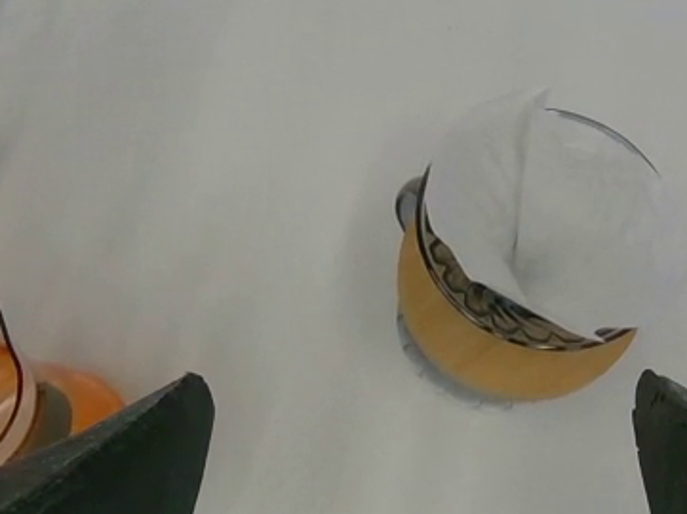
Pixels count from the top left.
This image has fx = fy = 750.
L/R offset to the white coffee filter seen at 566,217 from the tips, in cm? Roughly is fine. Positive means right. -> 6
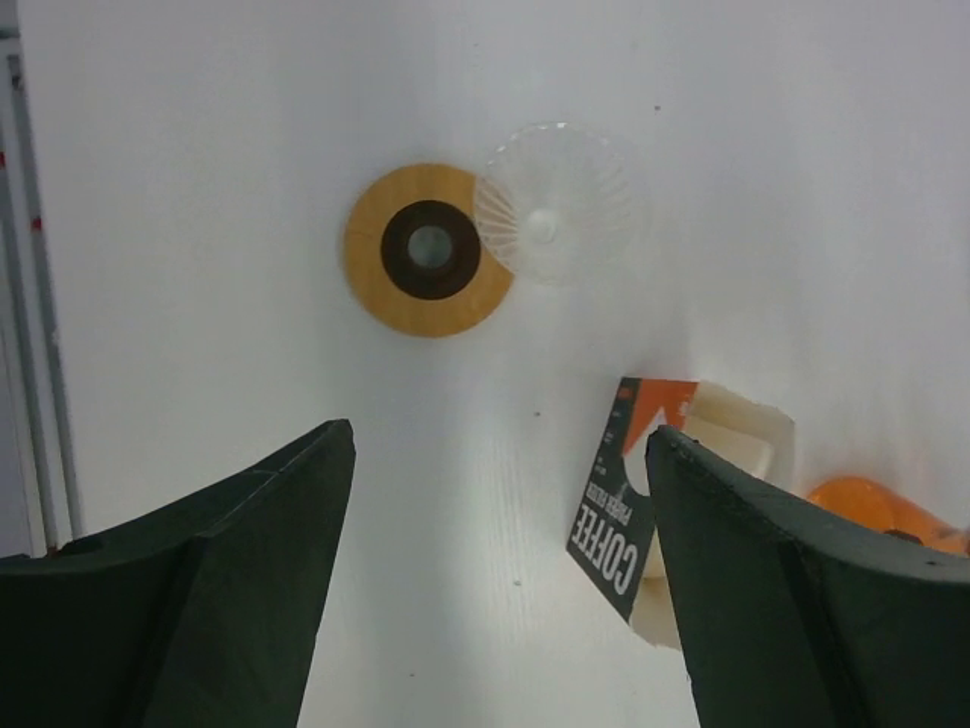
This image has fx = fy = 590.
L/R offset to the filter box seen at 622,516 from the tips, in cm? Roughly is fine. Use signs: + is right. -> 7
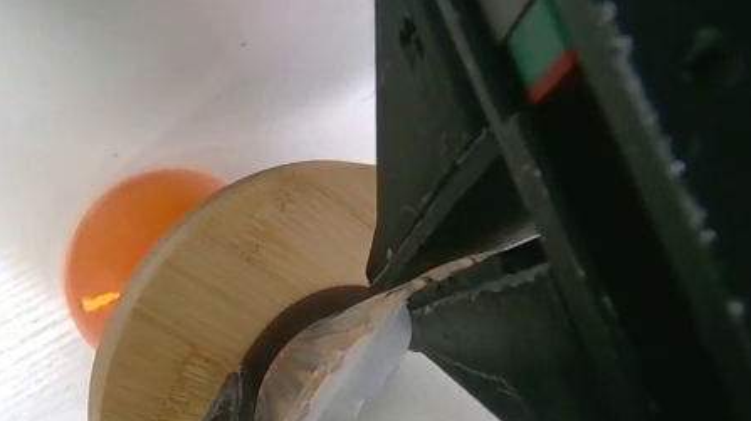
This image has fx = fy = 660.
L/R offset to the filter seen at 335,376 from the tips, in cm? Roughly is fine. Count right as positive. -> 1
